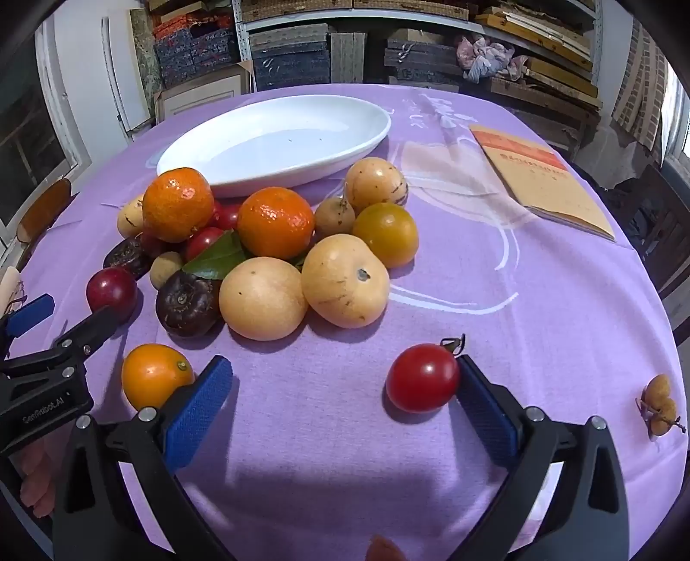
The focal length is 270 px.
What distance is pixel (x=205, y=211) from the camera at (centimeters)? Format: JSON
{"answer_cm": 13.7}
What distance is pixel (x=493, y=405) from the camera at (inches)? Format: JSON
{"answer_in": 2.7}
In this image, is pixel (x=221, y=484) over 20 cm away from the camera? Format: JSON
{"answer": false}
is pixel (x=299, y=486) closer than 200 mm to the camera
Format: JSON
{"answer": true}
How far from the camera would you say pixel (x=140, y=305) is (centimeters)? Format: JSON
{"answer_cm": 14.8}
